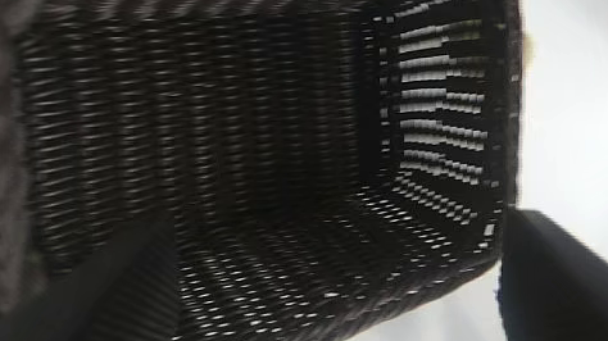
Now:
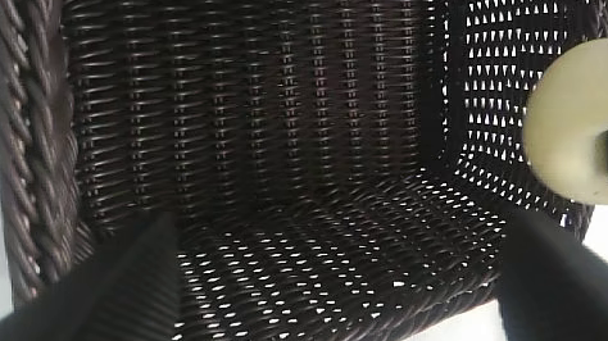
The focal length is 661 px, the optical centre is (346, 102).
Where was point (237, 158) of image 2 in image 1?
[184, 184]
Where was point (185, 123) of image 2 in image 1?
[133, 154]
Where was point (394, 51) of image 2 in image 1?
[333, 79]
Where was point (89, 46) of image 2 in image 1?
[40, 87]
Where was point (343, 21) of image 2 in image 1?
[283, 53]
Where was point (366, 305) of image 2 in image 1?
[302, 316]
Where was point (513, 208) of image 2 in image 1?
[446, 220]
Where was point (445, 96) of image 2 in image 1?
[383, 119]
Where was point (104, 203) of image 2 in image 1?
[55, 231]
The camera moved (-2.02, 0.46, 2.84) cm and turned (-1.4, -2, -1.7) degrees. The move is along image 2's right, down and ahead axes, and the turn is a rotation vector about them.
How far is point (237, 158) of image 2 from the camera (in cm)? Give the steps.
Match in image 1: (184, 184)
Lens distortion: small
With the camera's turn undone = (184, 184) rotated by (1.4, 2, 1.7) degrees = (207, 163)
Shift in x = 207 - 237 = -30 px
Pixels from centre = 207 - 346 = -139 px
Depth = (focal length * move right - pixels from centre * move ahead) / shift = (661 * (-2.02) - (-139) * 2.84) / (-30) = (-1335.22 - (-394.76)) / (-30) = -940.46 / (-30) = 31.3 cm
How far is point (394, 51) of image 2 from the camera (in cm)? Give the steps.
Match in image 1: (333, 79)
Lens distortion: small
With the camera's turn undone = (333, 79) rotated by (1.4, 2, 1.7) degrees = (357, 63)
Shift in x = 357 - 394 = -37 px
Pixels from centre = 357 - 346 = 11 px
Depth = (focal length * move right - pixels from centre * move ahead) / shift = (661 * (-2.02) - 11 * 2.84) / (-37) = (-1335.22 - 31.24) / (-37) = -1366.46 / (-37) = 36.9 cm
